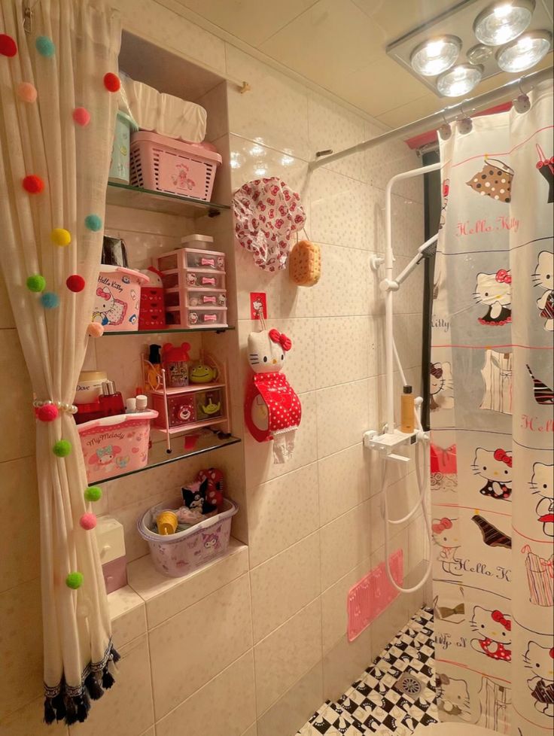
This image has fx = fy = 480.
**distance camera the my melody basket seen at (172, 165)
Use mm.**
1262 mm

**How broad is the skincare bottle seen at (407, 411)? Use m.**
0.048 m

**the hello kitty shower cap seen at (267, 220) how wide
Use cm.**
26.1 cm

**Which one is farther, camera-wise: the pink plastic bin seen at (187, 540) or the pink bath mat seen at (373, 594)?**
the pink bath mat

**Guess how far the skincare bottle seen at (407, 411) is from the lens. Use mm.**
1804 mm

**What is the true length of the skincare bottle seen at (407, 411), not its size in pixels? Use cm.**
17.8 cm

